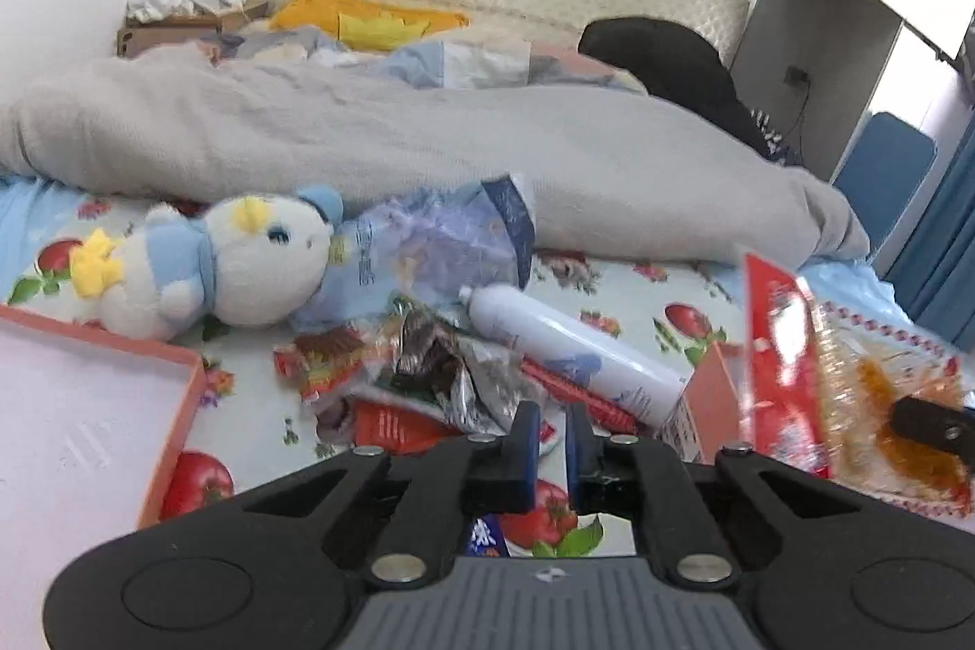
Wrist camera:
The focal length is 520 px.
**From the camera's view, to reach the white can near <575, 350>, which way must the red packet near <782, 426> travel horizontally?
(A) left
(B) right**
A

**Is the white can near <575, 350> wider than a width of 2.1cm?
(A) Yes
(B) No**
A

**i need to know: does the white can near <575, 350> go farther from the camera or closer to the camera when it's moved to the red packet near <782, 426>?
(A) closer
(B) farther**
A

